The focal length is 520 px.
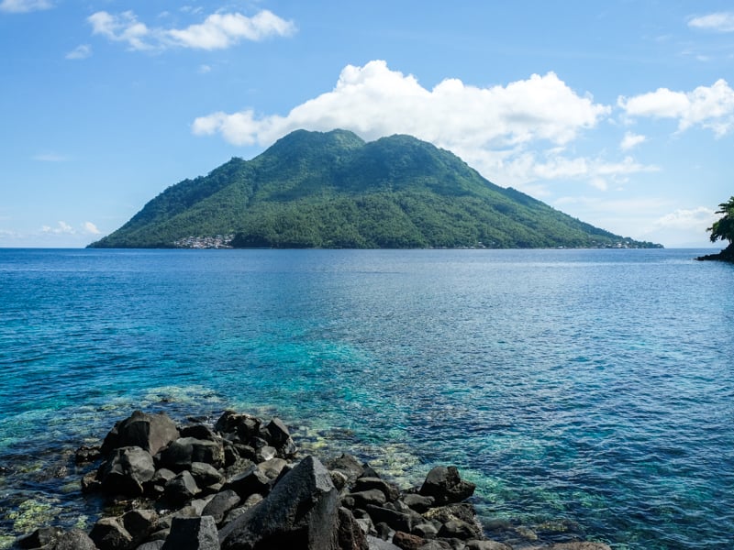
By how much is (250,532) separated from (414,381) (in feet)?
83.8

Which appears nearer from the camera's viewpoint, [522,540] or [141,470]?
[522,540]

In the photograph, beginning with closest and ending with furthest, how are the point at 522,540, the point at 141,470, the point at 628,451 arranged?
1. the point at 522,540
2. the point at 141,470
3. the point at 628,451

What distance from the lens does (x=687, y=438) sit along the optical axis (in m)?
26.3

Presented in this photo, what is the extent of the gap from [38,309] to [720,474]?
82577mm

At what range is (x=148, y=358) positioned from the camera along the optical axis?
4506cm

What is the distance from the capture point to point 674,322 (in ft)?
209

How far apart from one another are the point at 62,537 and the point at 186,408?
17.6 meters

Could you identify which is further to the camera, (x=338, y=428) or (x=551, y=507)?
(x=338, y=428)

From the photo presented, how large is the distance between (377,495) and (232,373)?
80.2 feet

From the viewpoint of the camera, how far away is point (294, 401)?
3341 centimetres

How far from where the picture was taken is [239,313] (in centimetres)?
7217

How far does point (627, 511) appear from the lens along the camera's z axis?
19.3 metres

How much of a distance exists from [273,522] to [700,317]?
68732mm

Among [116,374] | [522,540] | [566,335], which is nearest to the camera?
[522,540]

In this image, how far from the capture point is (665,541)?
17419 millimetres

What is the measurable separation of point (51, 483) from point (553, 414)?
25.1 meters

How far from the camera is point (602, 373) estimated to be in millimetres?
39132

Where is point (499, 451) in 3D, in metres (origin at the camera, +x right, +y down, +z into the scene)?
(6.26, 8.38, 24.94)

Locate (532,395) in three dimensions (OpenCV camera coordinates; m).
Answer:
(10.52, 7.71, 33.60)

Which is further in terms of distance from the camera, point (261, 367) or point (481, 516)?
point (261, 367)

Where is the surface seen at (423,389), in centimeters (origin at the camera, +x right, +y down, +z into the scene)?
(379, 775, 3545)

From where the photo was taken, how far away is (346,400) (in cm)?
3344
